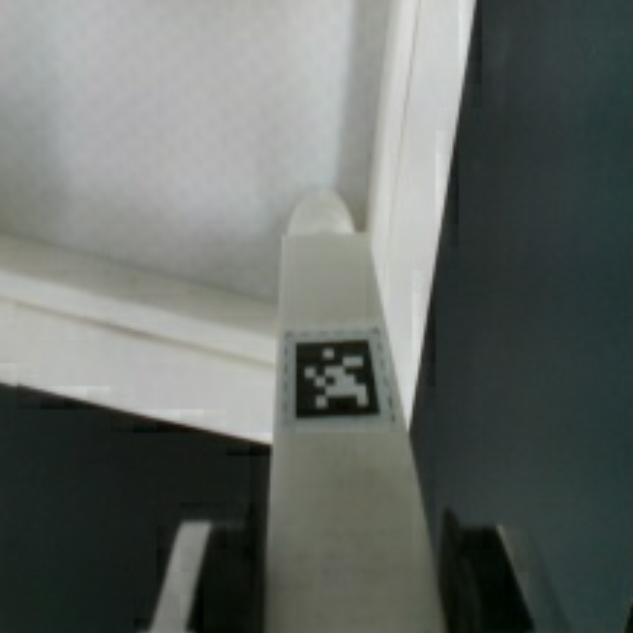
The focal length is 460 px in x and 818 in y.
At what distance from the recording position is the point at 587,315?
0.769 ft

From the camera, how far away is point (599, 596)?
270mm

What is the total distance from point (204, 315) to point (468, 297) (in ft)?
0.425

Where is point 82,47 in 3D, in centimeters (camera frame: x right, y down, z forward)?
(-10.1, -6.6, 20.1)

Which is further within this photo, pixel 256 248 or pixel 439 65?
pixel 256 248

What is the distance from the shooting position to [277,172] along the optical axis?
21.4 centimetres

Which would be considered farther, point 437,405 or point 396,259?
point 437,405

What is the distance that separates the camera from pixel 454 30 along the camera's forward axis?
0.179 m

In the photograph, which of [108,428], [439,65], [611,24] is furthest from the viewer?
[108,428]

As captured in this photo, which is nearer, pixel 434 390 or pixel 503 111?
pixel 503 111

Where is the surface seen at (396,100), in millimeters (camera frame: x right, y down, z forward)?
(32, -49, 183)

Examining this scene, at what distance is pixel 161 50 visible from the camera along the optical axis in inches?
7.96

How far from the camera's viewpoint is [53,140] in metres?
0.209

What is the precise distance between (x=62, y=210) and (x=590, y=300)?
0.259m

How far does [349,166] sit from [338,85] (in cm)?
2.1

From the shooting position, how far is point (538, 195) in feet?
0.725

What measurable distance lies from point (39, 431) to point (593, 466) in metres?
0.296

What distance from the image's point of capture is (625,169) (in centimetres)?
21.9

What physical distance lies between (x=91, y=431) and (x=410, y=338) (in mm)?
164

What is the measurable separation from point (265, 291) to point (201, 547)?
6.14 inches

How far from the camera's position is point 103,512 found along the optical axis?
0.250 m

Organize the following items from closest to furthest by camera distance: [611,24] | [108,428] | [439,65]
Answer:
[439,65], [611,24], [108,428]

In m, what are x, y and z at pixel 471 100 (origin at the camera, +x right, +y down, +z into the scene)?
(0.072, -0.056, 0.211)
